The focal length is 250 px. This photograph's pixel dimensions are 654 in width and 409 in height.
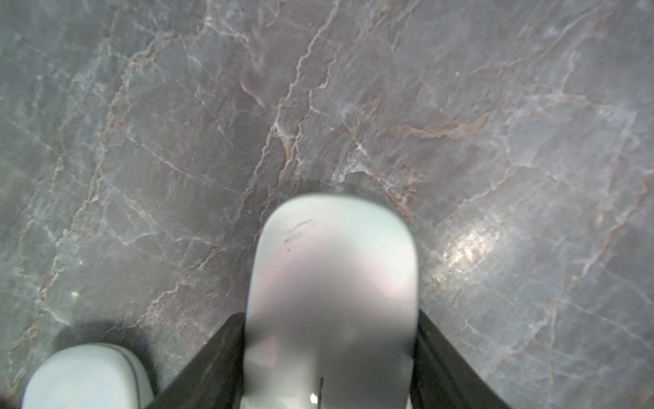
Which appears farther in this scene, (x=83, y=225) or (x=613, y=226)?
(x=83, y=225)

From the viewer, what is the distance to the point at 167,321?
114 millimetres

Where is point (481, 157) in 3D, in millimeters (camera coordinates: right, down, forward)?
(56, -16, 87)

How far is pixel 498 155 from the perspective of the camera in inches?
3.41

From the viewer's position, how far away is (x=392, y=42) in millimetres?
84

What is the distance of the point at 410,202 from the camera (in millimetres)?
93

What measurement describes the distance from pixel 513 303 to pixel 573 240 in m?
0.030

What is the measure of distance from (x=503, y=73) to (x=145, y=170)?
14.2cm

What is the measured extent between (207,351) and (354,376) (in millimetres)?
46

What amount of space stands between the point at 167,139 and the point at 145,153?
0.039ft

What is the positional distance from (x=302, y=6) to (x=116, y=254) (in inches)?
4.95

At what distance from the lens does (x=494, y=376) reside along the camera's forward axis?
10.1 cm

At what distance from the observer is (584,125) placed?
8.2 centimetres

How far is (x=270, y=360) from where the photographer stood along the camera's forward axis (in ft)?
0.267

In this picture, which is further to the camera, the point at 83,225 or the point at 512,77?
the point at 83,225

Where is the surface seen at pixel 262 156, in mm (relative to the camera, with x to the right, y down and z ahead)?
(-25, -18, 96)

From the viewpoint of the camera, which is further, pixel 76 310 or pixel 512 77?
pixel 76 310

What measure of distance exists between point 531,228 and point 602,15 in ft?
0.221

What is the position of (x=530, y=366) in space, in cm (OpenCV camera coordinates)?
(7.9, 5.9, 9.8)

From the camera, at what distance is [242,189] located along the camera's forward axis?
99 mm

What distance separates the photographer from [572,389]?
0.098 meters
